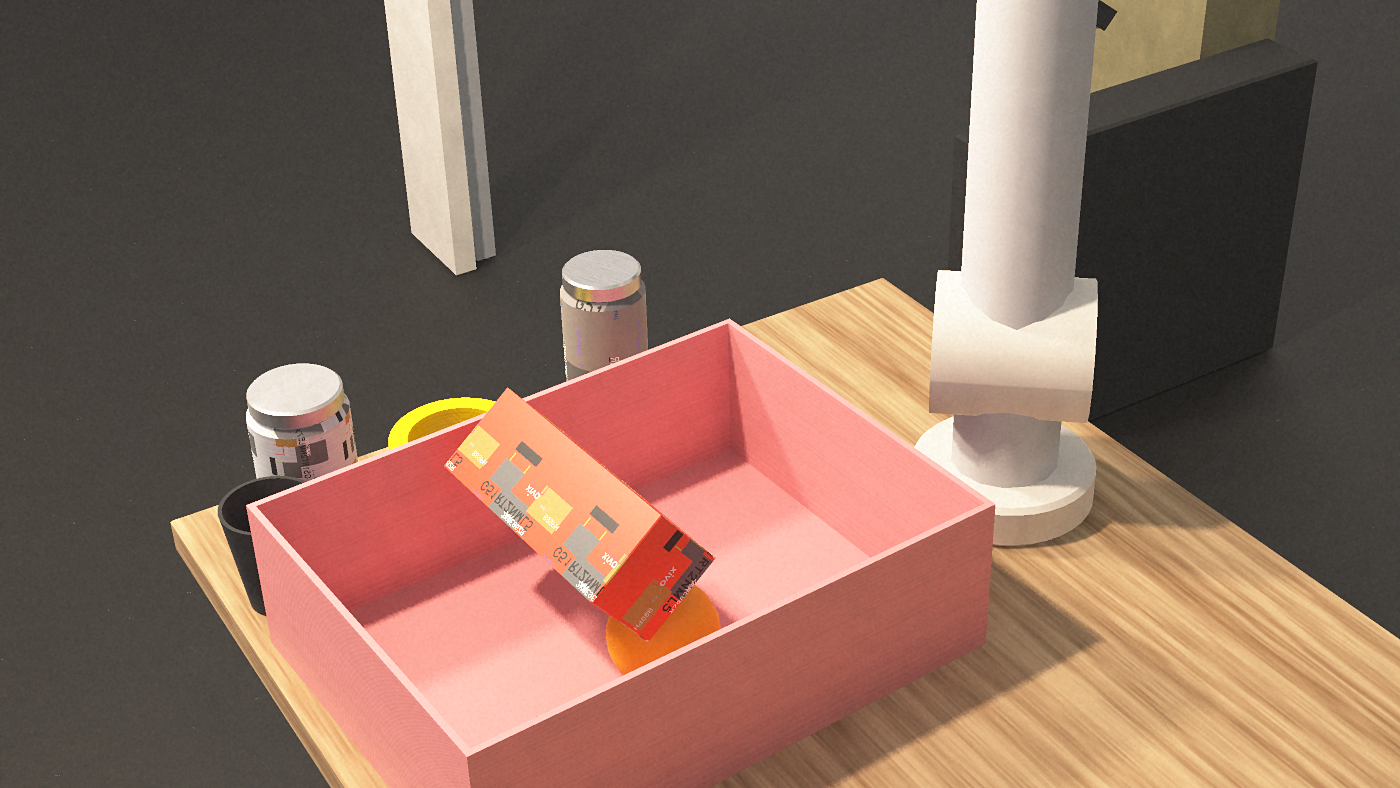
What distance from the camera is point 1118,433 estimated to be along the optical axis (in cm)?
272.5

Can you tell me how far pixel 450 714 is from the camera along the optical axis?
1.318m

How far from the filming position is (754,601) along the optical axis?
1.410 metres

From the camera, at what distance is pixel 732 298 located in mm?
3058

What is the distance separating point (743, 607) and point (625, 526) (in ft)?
0.629

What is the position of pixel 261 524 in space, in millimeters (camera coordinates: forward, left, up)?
(1307, 290, -86)

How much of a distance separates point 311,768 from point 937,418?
0.959 metres

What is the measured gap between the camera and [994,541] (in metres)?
1.456

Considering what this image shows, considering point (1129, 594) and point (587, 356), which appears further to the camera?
point (587, 356)

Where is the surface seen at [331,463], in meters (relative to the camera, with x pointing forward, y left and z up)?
(1.438, 0.268, -0.051)

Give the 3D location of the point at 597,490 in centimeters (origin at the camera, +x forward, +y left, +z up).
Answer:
(127.1, 6.6, -6.2)

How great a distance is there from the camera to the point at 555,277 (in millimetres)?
3127

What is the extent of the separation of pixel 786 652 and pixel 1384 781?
38.7 centimetres

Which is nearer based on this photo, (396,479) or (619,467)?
(396,479)

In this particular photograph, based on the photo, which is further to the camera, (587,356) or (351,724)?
(587,356)

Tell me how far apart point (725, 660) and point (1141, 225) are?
1.560 metres

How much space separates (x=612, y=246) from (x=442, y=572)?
180.0 cm

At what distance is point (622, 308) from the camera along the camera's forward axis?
1.534m

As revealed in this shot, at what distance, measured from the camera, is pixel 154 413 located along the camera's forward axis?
9.270ft

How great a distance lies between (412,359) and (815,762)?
1754mm

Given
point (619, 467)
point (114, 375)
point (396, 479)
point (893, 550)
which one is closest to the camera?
point (893, 550)

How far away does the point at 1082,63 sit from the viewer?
1313 mm

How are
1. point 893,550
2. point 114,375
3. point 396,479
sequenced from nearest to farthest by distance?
point 893,550
point 396,479
point 114,375
